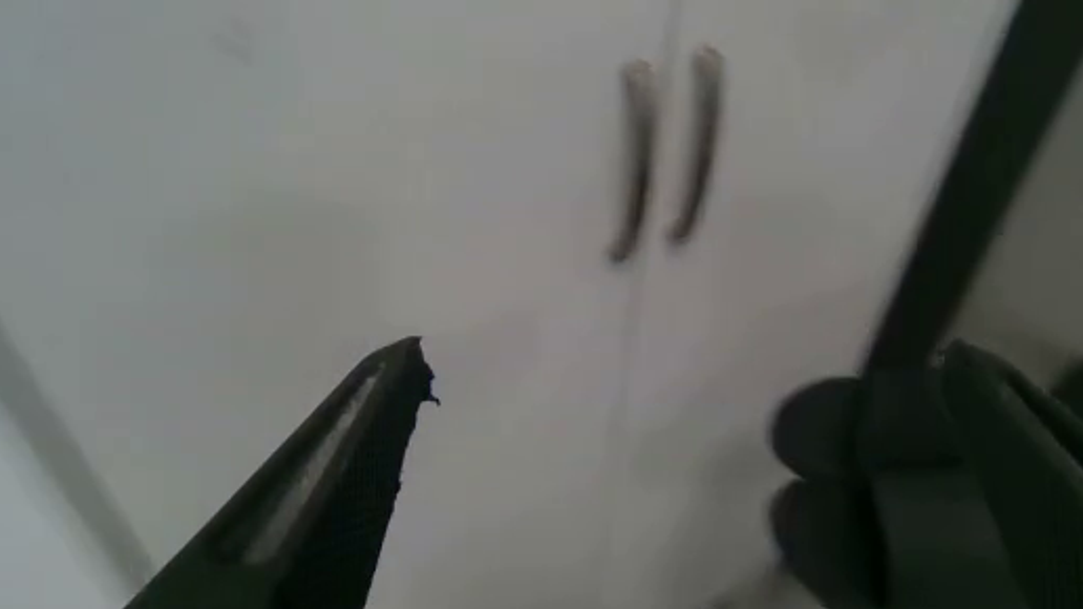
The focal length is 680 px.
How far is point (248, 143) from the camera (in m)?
0.171
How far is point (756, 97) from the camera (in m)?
0.283
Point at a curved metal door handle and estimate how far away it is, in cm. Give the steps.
Pixel: (706, 64)
Opposite edges: (685, 239), (712, 48)
Size in the image = sqrt((712 - 685)^2 + (239 - 48)^2) = 193 px
Physical size: about 7.4 cm
Depth = focal length * physical size / size in the image = 680 * 7.4 / 193 = 26.1 cm
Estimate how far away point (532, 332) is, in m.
0.265
